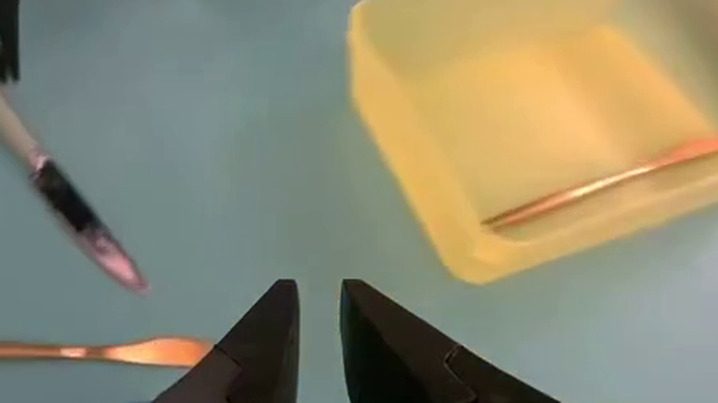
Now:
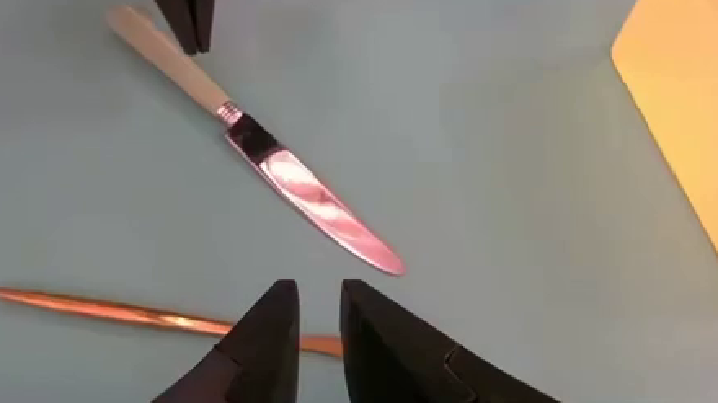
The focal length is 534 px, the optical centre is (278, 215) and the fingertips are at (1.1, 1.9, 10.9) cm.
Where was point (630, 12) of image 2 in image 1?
[355, 67]
